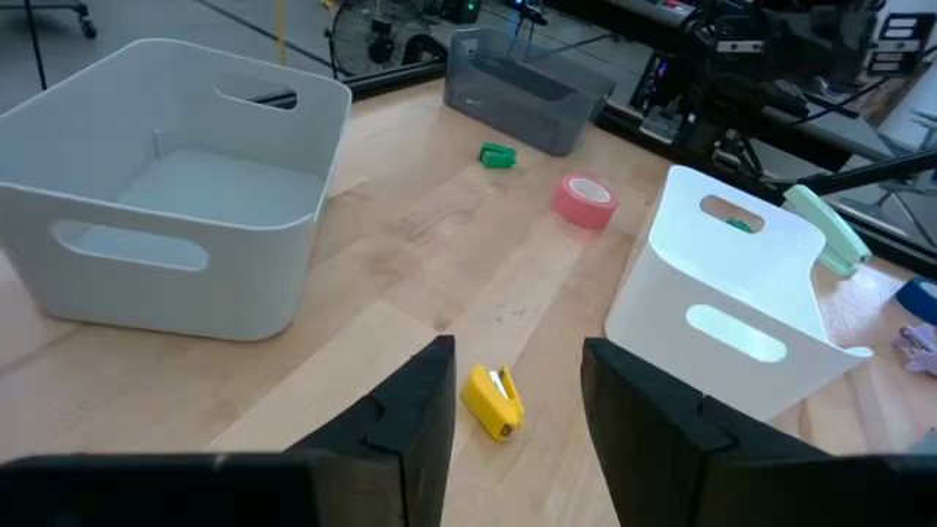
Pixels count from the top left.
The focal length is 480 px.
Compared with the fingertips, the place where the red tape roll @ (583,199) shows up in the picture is higher.
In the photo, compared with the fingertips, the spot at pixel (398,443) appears lower.
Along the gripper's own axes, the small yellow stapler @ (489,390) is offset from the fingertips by 1 millimetre to the left, 90 millimetres down and 117 millimetres forward.
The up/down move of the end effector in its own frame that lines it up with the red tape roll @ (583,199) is 36 millimetres down.
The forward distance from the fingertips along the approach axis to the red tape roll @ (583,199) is 346 millimetres.
